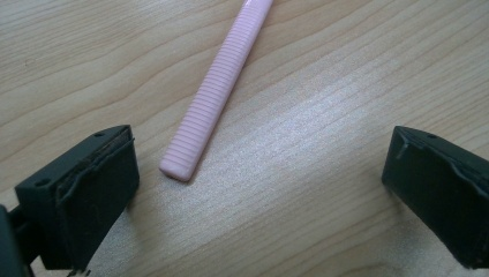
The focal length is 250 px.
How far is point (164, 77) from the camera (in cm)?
11.5
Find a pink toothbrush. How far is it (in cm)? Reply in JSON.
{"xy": [189, 141], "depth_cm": 9.6}
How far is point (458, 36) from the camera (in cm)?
12.7
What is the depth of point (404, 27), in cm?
12.9
